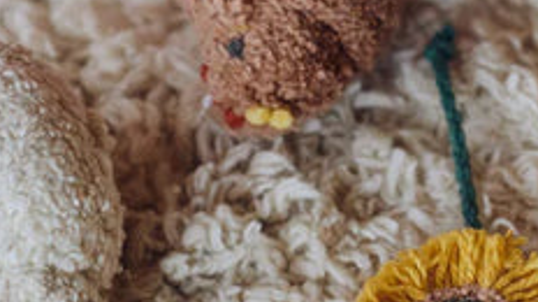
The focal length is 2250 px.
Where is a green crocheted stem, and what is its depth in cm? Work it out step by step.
Position in the image: (453, 121)
Opposite edges: (439, 31), (474, 228)
Size in the image = sqrt((474 - 439)^2 + (228 - 31)^2) = 200 px
Real size ≈ 5.4 cm
Depth = focal length * real size / size in the image = 2250 * 5.4 / 200 = 60.8 cm
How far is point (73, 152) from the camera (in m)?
0.551
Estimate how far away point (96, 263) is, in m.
0.547
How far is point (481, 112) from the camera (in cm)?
60.6
